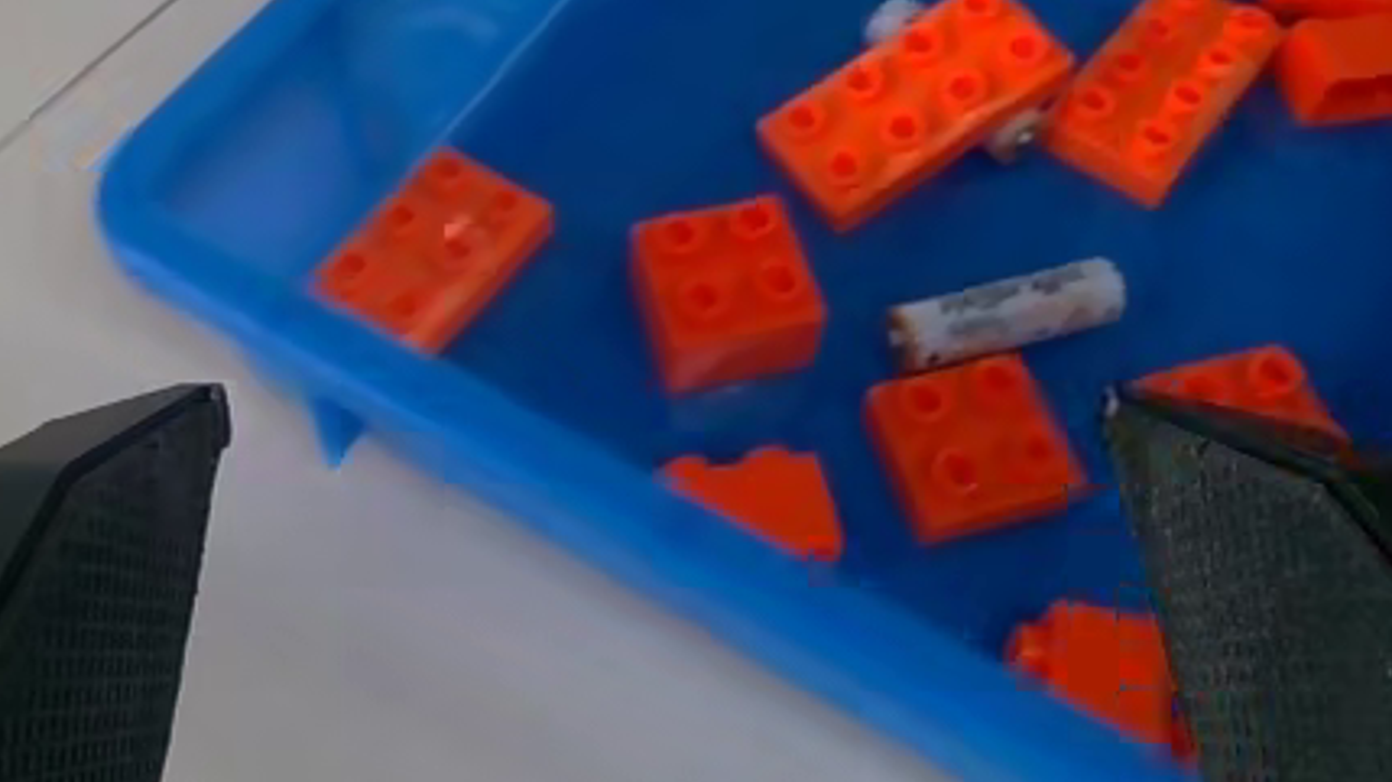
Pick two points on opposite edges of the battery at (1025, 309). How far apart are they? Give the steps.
Physical size ≈ 4.8 cm
Edges: (894, 342), (1124, 285)
Size in the image = √((1124 − 894)² + (342 − 285)²) = 237 px
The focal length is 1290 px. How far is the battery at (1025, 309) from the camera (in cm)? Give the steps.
Depth = focal length × physical size ÷ size in the image = 1290 × 4.8 ÷ 237 = 26.1 cm
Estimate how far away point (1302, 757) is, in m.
0.076
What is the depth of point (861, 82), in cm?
27.2
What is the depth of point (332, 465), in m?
0.245
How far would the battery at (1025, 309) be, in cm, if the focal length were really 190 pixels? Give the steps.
Depth = focal length × physical size ÷ size in the image = 190 × 4.8 ÷ 237 = 3.8 cm
